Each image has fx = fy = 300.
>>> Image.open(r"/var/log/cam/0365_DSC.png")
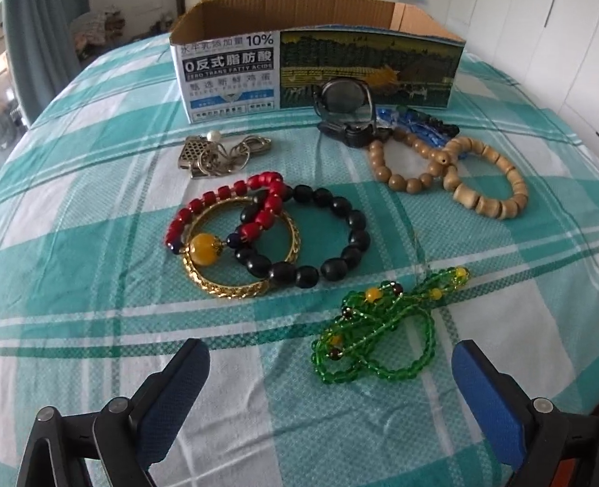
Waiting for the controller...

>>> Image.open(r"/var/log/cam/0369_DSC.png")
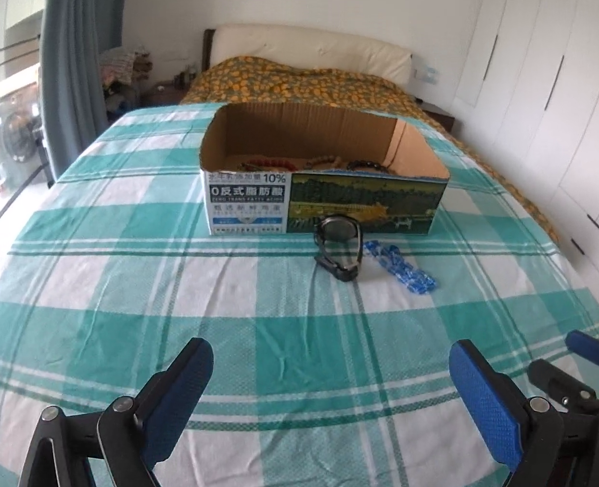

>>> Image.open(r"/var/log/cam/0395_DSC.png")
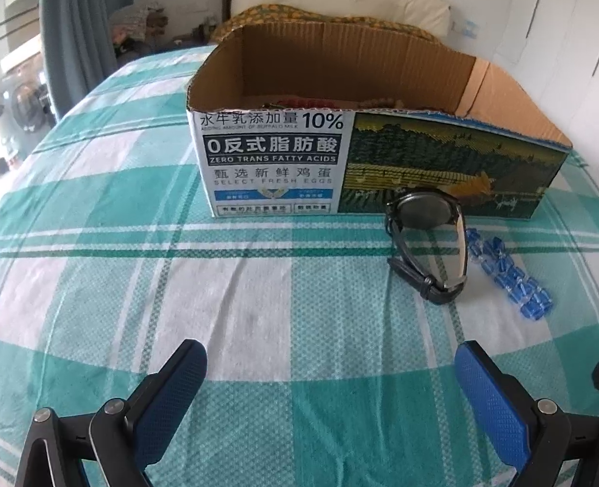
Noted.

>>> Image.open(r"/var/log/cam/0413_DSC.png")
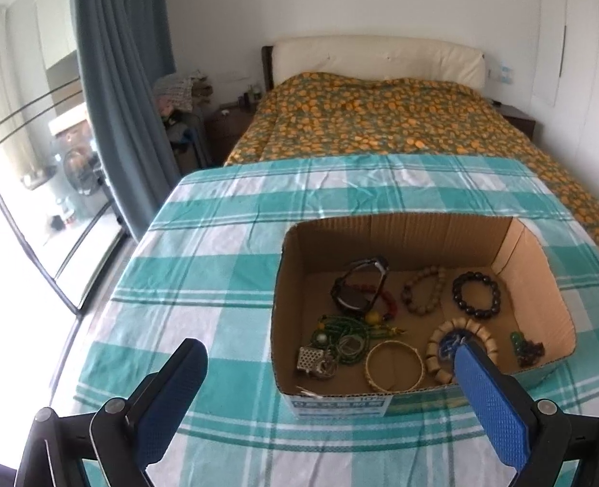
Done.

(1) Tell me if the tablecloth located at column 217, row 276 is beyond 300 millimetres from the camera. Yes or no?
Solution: yes
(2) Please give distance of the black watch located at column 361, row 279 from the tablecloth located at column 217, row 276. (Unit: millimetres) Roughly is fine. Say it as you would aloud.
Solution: two hundred six millimetres
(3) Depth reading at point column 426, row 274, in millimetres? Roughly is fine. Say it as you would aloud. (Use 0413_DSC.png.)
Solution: three hundred sixty-four millimetres
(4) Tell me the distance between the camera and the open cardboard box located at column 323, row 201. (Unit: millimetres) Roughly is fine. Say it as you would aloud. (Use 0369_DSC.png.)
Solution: three hundred nine millimetres
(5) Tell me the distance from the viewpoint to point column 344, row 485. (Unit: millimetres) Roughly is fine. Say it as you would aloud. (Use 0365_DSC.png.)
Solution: ninety-one millimetres
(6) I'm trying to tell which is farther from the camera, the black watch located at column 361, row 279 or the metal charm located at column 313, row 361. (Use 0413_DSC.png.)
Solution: the black watch
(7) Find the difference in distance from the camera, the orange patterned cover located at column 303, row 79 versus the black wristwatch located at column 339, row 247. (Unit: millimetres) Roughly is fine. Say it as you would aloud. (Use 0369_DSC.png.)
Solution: one thousand six hundred fifteen millimetres
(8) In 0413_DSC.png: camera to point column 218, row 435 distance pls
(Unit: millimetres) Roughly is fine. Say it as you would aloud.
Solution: two hundred fifty millimetres
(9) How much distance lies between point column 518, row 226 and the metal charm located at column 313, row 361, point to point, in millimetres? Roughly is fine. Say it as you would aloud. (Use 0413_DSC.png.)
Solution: two hundred ninety-four millimetres
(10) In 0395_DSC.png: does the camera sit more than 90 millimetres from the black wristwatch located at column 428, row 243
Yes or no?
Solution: yes
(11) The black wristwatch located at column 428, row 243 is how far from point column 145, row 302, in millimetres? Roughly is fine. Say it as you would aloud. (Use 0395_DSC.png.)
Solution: one hundred eighty-six millimetres
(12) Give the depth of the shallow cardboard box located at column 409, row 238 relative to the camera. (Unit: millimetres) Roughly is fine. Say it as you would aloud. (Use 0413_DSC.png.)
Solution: three hundred forty-three millimetres
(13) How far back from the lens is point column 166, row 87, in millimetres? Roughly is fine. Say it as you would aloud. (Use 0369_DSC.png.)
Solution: two thousand twenty-seven millimetres
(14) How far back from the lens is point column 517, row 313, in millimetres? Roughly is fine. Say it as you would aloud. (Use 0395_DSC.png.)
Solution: one hundred fifty-four millimetres
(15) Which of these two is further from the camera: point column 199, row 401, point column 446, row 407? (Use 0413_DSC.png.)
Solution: point column 199, row 401
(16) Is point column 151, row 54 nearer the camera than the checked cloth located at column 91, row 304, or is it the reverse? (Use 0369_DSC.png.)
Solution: the checked cloth located at column 91, row 304
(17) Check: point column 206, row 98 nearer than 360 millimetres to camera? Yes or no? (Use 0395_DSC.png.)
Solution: yes
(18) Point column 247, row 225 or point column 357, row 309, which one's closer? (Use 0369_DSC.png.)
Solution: point column 357, row 309
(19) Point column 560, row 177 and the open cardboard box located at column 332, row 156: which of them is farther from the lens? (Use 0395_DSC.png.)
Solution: point column 560, row 177
